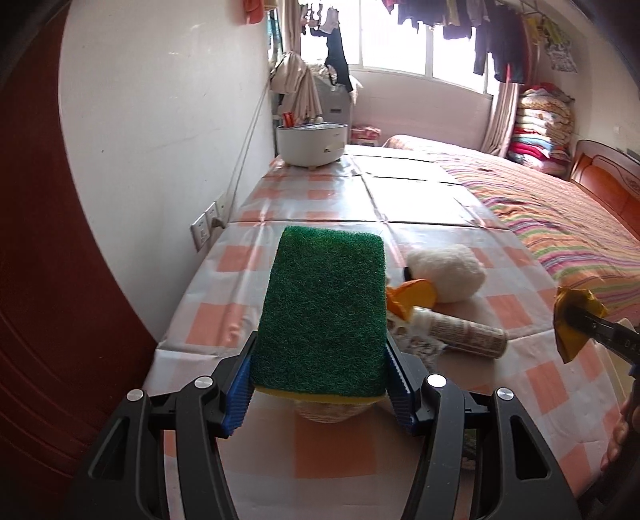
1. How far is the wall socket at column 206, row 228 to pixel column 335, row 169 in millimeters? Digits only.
431
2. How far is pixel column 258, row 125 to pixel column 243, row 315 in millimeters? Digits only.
1245
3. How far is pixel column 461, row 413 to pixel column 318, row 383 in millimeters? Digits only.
58
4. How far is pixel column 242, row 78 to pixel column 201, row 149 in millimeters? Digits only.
524
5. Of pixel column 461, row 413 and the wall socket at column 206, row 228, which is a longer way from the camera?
wall socket at column 206, row 228
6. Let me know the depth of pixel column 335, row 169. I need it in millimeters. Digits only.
635
